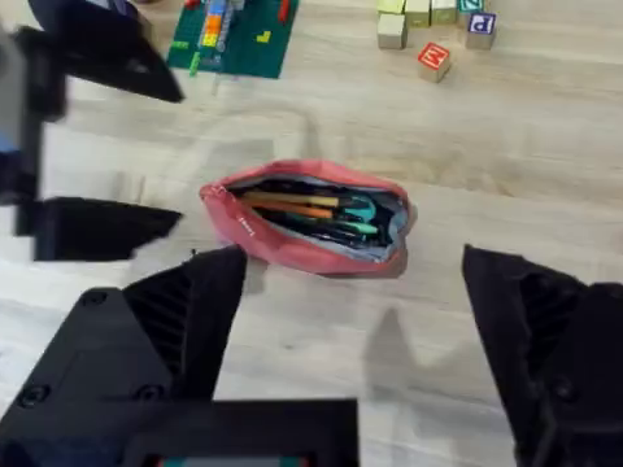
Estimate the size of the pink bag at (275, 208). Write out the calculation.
Actual span: about 21.9 cm
Edge pixels: (201, 195), (406, 232)
Span in pixels = sqrt((406 - 201)^2 + (232 - 195)^2) = 208 px
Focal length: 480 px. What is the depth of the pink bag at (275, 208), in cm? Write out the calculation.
Distance = focal length * actual span / span in pixels = 480 * 21.9 / 208 = 50.5 cm
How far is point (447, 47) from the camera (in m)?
0.59
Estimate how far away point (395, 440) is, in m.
0.48
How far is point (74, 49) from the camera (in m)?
0.31
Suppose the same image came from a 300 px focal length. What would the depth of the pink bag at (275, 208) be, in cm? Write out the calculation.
Distance = focal length * actual span / span in pixels = 300 * 21.9 / 208 = 31.6 cm
